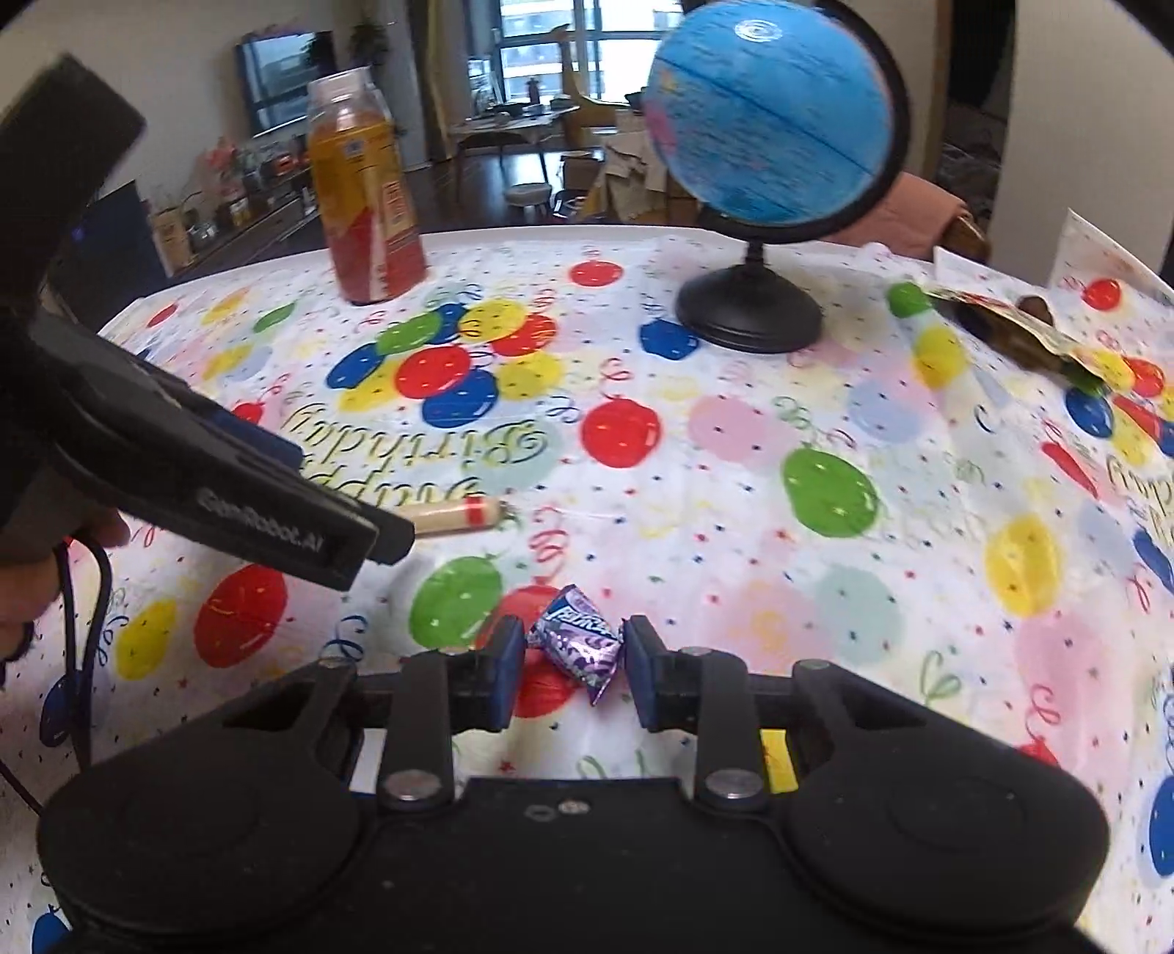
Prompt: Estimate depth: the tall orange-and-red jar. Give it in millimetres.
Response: 325

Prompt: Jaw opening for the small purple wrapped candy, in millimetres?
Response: 19

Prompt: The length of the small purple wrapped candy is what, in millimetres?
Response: 27

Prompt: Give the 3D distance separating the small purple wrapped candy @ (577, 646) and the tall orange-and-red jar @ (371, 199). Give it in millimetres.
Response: 340

